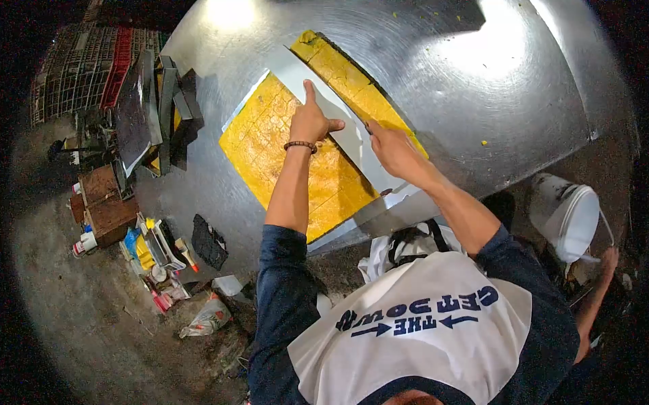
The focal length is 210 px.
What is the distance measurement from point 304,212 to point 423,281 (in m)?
0.228

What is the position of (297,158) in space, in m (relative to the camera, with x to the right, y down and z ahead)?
(-0.045, -0.074, 0.341)

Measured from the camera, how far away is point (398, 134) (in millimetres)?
326

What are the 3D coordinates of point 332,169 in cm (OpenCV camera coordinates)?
(1.9, -7.6, 48.5)

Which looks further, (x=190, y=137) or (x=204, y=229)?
(x=204, y=229)

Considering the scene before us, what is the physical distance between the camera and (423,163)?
0.303 m

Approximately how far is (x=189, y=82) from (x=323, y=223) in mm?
704

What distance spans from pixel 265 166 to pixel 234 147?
11.9 centimetres

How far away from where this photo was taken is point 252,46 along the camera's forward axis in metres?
0.462

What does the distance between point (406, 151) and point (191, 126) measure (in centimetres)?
71.4

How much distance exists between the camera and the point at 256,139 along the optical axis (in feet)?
1.724

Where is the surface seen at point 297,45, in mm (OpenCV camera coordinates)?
(-67, -376, 395)

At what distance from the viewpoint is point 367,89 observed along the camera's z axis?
396 millimetres

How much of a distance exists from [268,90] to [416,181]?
1.364 feet

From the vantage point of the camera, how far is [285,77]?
1.391 ft

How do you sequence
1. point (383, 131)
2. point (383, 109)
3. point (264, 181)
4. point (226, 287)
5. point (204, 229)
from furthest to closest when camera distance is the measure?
1. point (226, 287)
2. point (204, 229)
3. point (264, 181)
4. point (383, 109)
5. point (383, 131)

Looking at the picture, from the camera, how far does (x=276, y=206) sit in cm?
33.6

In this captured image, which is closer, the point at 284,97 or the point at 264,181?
the point at 284,97

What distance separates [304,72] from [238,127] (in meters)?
0.251

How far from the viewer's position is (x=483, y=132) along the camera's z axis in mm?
351

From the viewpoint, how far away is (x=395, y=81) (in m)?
0.392

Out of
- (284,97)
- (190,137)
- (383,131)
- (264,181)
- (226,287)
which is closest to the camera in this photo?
(383,131)

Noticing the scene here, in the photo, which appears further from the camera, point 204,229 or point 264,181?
point 204,229
